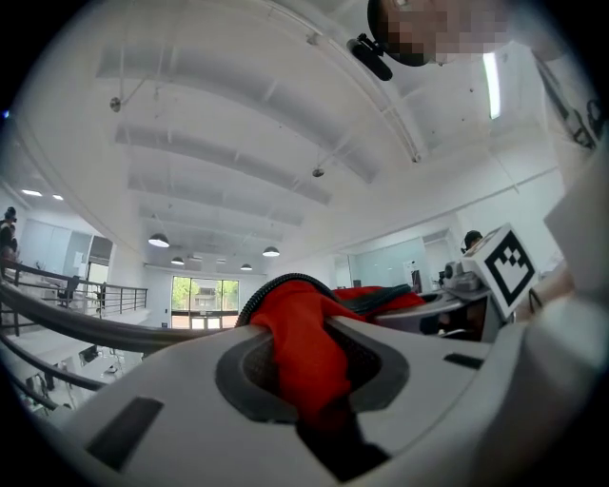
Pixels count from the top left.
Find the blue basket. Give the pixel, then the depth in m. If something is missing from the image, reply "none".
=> none
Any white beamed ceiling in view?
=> yes
